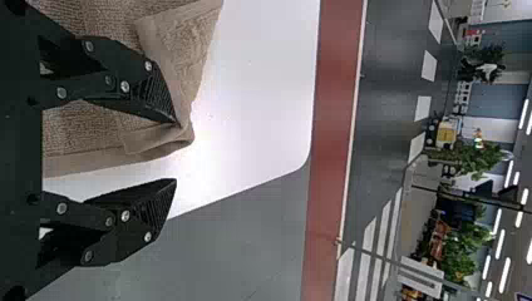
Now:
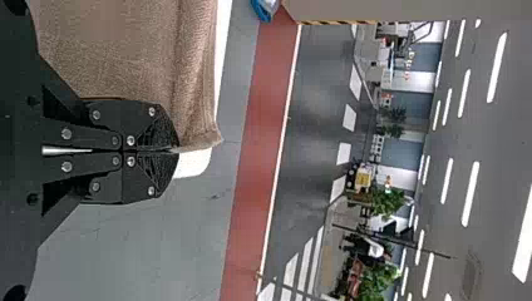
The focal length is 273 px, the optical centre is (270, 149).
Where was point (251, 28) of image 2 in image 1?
out of view
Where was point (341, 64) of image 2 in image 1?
[419, 3]
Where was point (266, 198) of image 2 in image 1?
[342, 164]
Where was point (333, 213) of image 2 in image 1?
[411, 174]
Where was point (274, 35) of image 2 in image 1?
out of view
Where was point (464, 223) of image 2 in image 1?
out of view
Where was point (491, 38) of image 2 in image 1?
out of view
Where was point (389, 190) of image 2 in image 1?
[481, 144]
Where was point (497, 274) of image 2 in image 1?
out of view
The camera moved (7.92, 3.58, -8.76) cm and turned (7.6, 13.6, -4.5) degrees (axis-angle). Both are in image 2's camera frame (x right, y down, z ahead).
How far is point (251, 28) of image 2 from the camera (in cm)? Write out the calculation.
Same point in image 1: out of view, so can't triangulate
Depth ≈ 214.9 cm
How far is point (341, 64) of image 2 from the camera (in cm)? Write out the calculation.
Same point in image 1: (419, 3)
Lens distortion: small
Without the rotation = (419, 3) rotated by (-7.6, -13.6, 4.5) degrees = (346, 65)
Parallax in x = 346 - 341 = 5 px, too small to triangulate
Depth ≈ 532.0 cm
